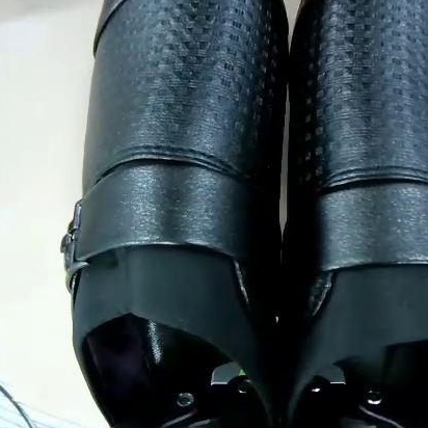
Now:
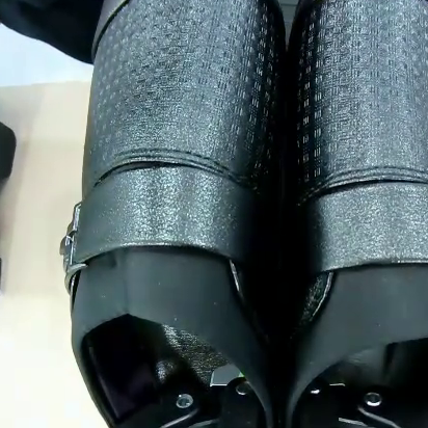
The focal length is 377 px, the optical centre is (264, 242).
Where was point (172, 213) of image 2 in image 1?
moved
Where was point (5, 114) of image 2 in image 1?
out of view
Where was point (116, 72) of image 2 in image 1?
moved
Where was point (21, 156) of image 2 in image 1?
out of view
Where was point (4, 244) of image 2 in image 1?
out of view
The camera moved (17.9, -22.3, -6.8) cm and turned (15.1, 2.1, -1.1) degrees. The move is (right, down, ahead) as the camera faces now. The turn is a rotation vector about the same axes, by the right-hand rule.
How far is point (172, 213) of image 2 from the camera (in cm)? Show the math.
In image 1: it moved, so can't triangulate
Estimated depth ≈ 10.4 cm
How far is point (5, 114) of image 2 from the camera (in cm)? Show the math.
In image 1: out of view, so can't triangulate
Estimated depth ≈ 30.7 cm
